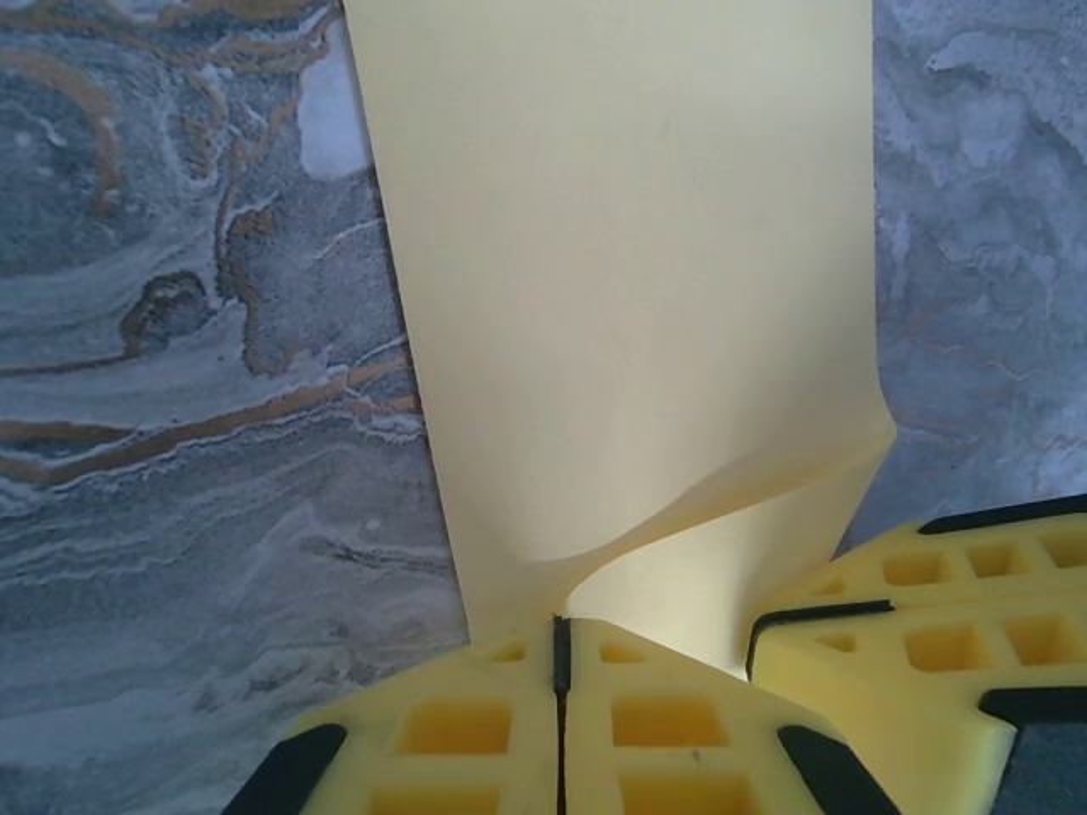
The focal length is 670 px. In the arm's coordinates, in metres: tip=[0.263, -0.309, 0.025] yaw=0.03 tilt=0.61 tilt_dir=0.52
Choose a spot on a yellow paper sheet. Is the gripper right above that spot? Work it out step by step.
Yellow paper sheet: pixel (629, 185)
Where the gripper would land: (525, 627)
Offset right in the picture ≈ 0.018 m
Offset up in the picture ≈ 0.066 m
Picture right, in the arm's axes = (cos(yaw), sin(yaw)) = (cos(0.03), sin(0.03)) = (1.000, 0.030)
Picture up, in the arm's axes = (-sin(yaw), cos(yaw)) = (-0.030, 1.000)
Move = offset right × picture right + offset up × picture up = 0.018 × (1.000, 0.030) + 0.066 × (-0.030, 1.000) = (0.016, 0.067) m
Goal = tip + move = (0.263, -0.309) + (0.016, 0.067) = (0.279, -0.242) m
Distance to move = √(0.016² + 0.067²) = 0.069 m
Lined up (within 0.02 m)? 0.069 ≥ 0.02, so no
